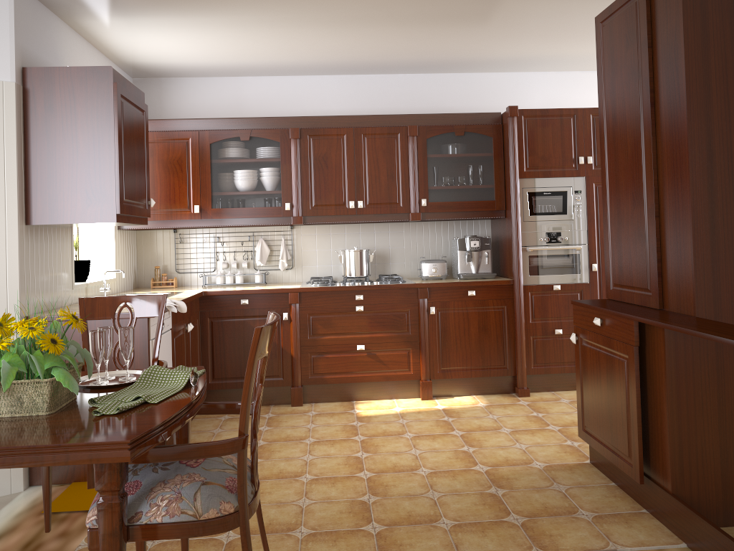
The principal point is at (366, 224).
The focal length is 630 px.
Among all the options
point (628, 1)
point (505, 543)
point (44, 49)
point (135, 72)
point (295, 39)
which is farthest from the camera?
point (135, 72)

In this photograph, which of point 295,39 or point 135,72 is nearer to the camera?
point 295,39

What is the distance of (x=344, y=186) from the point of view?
4.57m

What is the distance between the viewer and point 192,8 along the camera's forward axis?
3.53 m

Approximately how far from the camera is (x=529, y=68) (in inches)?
198

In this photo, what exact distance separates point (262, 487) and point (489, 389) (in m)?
2.07

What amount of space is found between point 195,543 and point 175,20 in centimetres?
277

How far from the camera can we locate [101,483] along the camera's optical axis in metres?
1.27

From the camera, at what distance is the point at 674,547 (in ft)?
7.45

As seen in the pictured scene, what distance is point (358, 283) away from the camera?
445 cm

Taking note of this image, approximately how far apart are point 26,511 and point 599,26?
3.46 m

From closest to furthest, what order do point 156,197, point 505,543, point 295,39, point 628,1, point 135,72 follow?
point 505,543
point 628,1
point 295,39
point 156,197
point 135,72

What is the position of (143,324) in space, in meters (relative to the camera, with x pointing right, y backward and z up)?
(-1.10, -3.11, -0.49)

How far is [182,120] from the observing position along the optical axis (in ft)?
14.8

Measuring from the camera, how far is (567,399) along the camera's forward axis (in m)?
4.29

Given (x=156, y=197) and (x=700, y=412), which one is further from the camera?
(x=156, y=197)

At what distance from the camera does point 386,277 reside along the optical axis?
4568mm

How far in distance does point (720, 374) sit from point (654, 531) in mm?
638

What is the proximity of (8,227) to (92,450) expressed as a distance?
2.17 meters

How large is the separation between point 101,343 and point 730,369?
223 cm

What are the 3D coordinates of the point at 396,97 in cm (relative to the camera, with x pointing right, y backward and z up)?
(23, -507, 102)

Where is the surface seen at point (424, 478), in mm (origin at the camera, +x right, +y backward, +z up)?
(271, -2972, -1191)

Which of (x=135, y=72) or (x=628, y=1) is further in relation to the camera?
(x=135, y=72)
